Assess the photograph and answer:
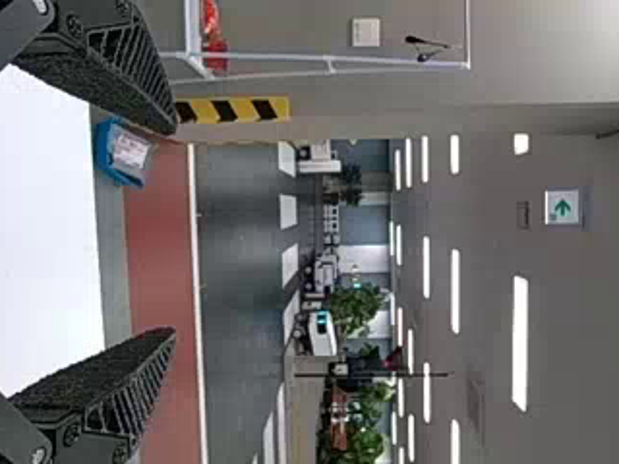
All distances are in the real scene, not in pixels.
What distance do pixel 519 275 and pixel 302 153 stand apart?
6211 mm

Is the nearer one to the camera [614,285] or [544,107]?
[544,107]

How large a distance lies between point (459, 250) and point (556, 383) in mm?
3057

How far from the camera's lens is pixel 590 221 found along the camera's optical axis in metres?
2.670

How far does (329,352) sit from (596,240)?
4.888m

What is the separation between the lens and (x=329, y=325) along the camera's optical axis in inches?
289.88

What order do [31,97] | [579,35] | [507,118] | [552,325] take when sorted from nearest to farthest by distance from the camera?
[31,97]
[579,35]
[507,118]
[552,325]

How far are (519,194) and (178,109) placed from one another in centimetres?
321.3

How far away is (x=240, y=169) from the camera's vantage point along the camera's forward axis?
172.78 inches

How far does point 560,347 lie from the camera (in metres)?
3.130

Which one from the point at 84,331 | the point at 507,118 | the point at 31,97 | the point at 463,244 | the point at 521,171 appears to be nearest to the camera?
the point at 31,97

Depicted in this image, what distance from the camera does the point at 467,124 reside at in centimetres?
226.6

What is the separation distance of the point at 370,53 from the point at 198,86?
2.645ft

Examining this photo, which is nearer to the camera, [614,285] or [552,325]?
[614,285]

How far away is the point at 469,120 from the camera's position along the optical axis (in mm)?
2156

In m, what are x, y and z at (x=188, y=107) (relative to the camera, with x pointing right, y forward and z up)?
(-0.564, 2.003, 0.587)

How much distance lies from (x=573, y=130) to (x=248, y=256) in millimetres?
3261

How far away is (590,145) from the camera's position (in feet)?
8.690

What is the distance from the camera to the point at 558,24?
70.67 inches

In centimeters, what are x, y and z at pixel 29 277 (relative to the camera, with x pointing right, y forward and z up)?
(-22.8, 35.6, -3.7)

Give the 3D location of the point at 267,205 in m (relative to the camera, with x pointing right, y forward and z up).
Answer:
(-0.557, 5.774, 0.357)

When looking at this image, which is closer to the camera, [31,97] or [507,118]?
[31,97]

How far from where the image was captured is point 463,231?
19.148 feet
